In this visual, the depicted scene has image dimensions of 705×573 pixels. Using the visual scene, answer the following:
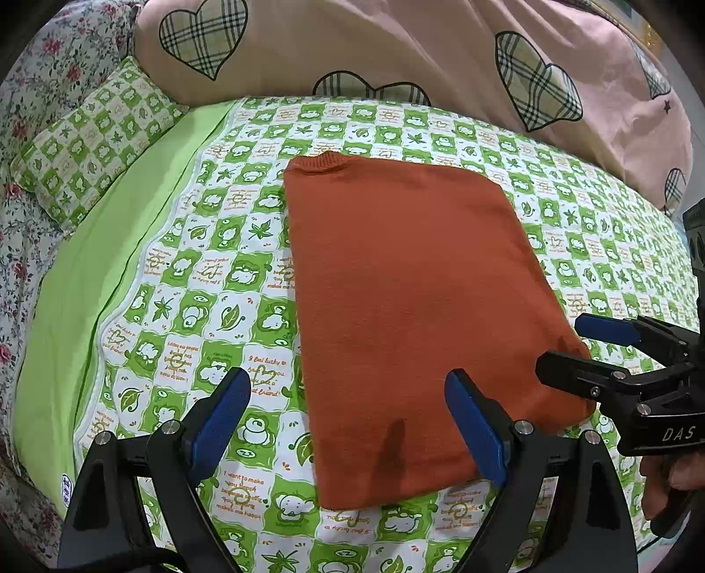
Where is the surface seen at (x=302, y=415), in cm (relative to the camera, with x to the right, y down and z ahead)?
(-3.4, 9.2, 19.5)

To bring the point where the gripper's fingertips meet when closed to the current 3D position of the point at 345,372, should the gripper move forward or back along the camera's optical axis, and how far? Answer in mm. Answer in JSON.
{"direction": "forward", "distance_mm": 64}

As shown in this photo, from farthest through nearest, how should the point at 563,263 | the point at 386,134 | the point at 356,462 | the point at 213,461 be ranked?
1. the point at 386,134
2. the point at 563,263
3. the point at 356,462
4. the point at 213,461

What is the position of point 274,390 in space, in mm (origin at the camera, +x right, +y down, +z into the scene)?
(-59, 75, 205)

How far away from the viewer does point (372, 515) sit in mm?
152

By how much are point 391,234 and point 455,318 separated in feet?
0.315

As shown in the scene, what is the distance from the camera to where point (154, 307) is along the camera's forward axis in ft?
0.771

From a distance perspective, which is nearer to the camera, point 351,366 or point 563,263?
point 351,366

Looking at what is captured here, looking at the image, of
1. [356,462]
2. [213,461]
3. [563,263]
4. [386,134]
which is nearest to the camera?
[213,461]

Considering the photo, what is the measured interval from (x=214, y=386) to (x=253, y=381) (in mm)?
36

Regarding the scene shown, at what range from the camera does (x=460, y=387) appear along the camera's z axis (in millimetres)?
99

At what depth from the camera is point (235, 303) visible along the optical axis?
0.244m

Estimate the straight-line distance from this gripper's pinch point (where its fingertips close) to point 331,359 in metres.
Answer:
0.071

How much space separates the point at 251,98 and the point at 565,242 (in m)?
0.608

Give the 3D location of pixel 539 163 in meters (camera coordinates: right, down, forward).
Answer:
(0.350, -0.242, 0.362)

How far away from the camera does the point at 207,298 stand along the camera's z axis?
244 millimetres

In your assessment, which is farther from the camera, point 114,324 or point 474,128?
point 474,128

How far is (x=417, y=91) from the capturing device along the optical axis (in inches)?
14.39

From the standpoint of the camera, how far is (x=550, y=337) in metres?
0.196

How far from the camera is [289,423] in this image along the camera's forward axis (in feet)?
0.625

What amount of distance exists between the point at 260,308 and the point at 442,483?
0.690ft

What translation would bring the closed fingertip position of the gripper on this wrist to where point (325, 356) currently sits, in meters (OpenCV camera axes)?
(-0.016, 0.010, 0.070)

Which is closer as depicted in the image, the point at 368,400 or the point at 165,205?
the point at 368,400

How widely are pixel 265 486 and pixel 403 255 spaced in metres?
0.222

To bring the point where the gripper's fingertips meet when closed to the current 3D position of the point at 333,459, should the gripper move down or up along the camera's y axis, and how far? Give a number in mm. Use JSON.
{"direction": "down", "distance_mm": 80}

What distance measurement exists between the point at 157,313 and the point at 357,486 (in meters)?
0.245

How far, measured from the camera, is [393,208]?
0.852 feet
